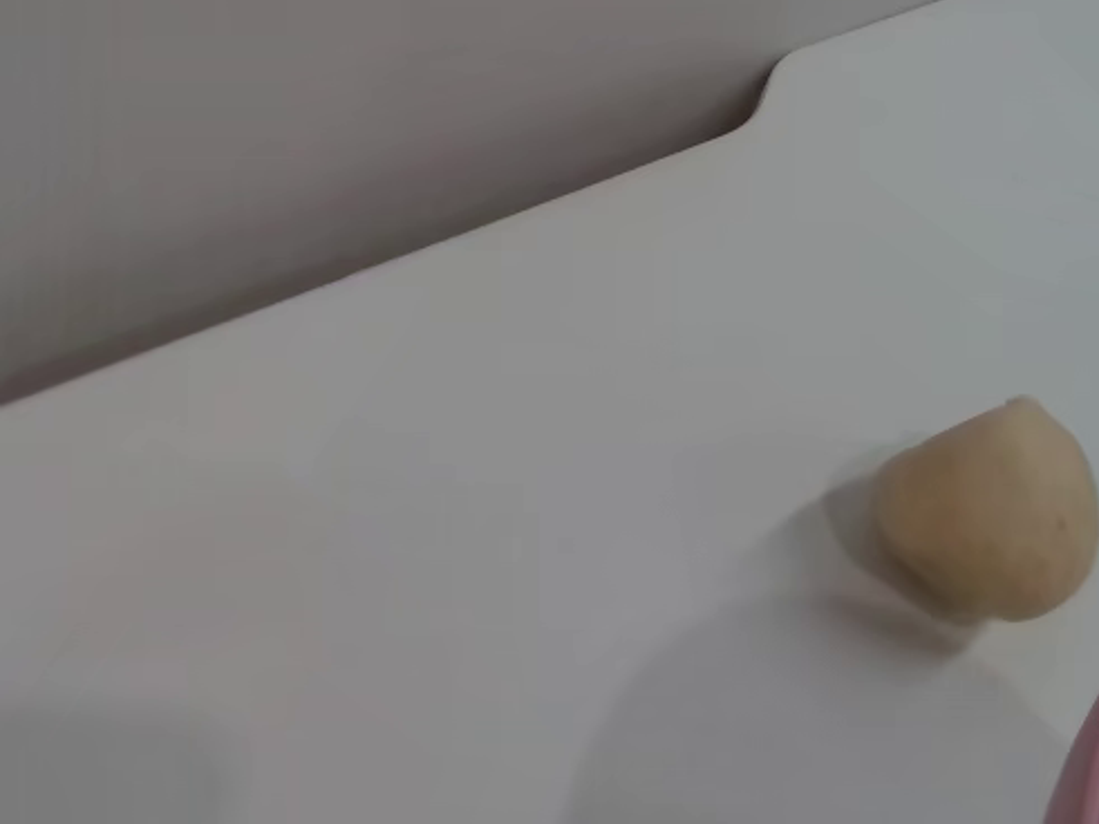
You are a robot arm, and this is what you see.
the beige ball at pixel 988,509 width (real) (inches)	2.1
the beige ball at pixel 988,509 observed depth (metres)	0.333
